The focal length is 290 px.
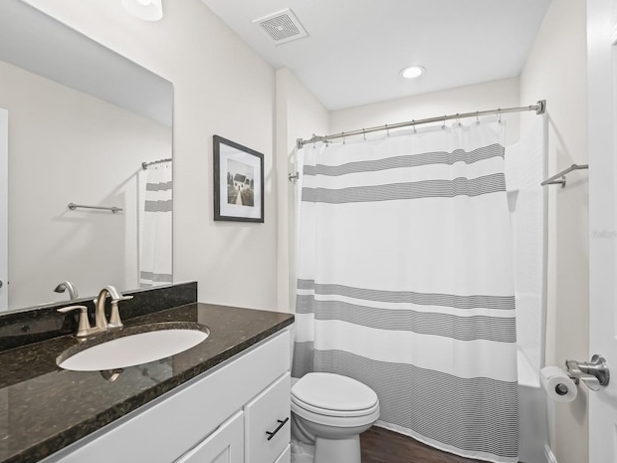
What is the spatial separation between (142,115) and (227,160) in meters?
0.52

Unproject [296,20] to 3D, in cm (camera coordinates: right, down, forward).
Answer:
(-7, -121, 170)

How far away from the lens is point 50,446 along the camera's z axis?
1.47 ft

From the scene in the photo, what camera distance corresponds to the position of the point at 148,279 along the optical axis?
4.19 feet

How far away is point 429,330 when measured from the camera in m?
1.73

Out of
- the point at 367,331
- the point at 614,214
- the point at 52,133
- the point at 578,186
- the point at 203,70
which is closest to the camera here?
the point at 614,214

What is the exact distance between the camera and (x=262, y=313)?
1.21m

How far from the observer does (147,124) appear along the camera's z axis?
1.28m

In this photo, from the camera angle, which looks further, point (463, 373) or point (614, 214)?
point (463, 373)

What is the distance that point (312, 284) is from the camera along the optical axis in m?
2.09

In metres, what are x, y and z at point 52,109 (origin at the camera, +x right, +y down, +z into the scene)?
(-0.84, -0.40, 0.98)

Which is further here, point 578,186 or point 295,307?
point 295,307

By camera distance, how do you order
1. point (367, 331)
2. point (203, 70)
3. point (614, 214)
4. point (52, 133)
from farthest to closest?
point (367, 331)
point (203, 70)
point (52, 133)
point (614, 214)

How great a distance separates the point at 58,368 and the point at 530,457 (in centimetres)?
224

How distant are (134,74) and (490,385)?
229cm

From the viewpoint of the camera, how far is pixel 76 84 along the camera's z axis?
1054 millimetres

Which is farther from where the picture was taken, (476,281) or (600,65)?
(476,281)

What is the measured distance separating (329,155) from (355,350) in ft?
4.39

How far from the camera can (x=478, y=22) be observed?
5.66 feet

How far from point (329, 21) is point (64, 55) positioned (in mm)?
1330

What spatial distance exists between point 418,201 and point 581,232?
0.76 meters

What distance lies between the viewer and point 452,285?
1676 millimetres

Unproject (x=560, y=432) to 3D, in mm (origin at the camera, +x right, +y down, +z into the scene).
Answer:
(1230, 981, 1412)
